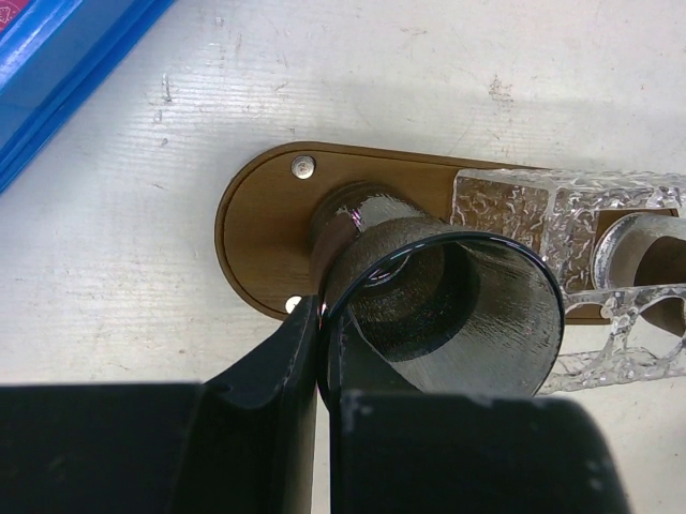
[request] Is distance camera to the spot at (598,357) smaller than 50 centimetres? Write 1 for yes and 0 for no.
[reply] 1
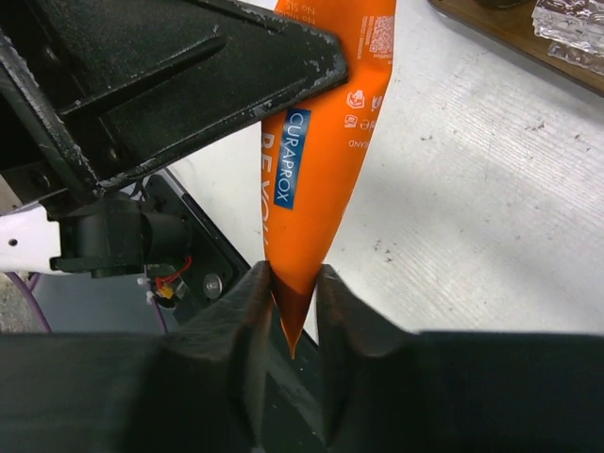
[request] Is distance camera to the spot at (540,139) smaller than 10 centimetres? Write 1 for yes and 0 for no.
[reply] 0
